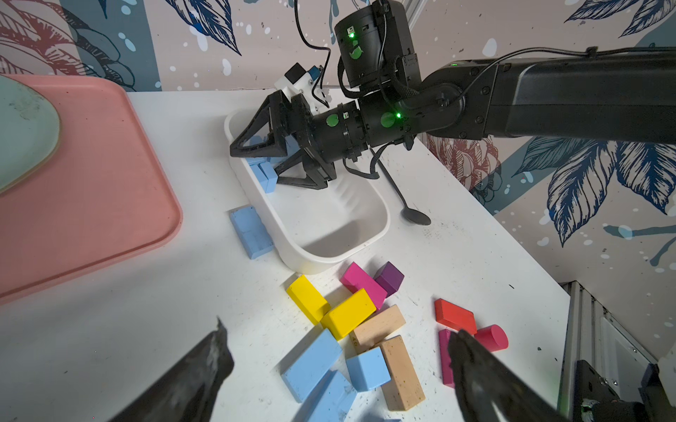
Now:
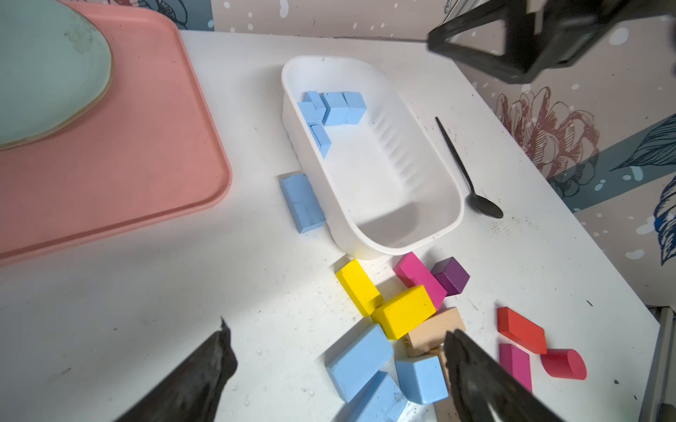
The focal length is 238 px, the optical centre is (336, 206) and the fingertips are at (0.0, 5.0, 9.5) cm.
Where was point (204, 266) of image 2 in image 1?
[159, 299]
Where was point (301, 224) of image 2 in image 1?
[251, 250]
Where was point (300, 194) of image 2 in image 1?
[248, 224]
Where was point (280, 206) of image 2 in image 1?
[231, 237]
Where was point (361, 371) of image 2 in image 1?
[313, 372]
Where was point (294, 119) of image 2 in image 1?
[237, 161]
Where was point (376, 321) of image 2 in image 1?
[325, 326]
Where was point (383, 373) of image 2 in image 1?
[334, 371]
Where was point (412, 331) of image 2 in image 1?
[357, 330]
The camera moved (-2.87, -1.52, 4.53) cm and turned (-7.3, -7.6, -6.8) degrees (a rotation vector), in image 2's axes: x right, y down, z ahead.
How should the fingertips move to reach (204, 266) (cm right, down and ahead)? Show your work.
Same point in image 1: (159, 299)
Lens distortion: small, but non-square pixels can throw off triangulation
Depth by eye ≈ 21.1 cm
Right of the camera ≈ -11.7 cm
Down from the camera ≈ 5.1 cm
From the fingertips = (right, down, depth) - fingertips = (-11.7, 5.1, 21.1) - (0.0, 5.0, 9.5) = (-11.7, 0.1, 11.6) cm
If I closed now, would that point be between the fingertips? no
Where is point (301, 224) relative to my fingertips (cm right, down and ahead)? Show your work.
Same point in image 1: (251, 250)
Lens distortion: small
With the camera's turn undone = (251, 250) rotated by (7.3, 7.6, 6.8) degrees = (283, 210)
Parallax in x = 283 - 301 = -18 px
Pixels from centre = 283 - 336 = -53 px
Depth = (focal length × move right - pixels from centre × move ahead) / parallax = (238 × (-2.87) - (-53) × 4.53) / (-18) = (-683.06 - (-240.09)) / (-18) = -442.97 / (-18) = 24.6 cm
Right of the camera = (x - centre x) × depth / focal length = (301 - 336) × 24.6 / 238 = -3.6 cm
Down from the camera = (y - centre y) × depth / focal length = (224 - 206) × 24.6 / 238 = 1.9 cm
From the fingertips = (right, down, depth) - fingertips = (-3.6, 1.9, 24.6) - (0.0, 5.0, 9.5) = (-3.6, -3.1, 15.1) cm
If I closed now, would that point be between the fingertips? no
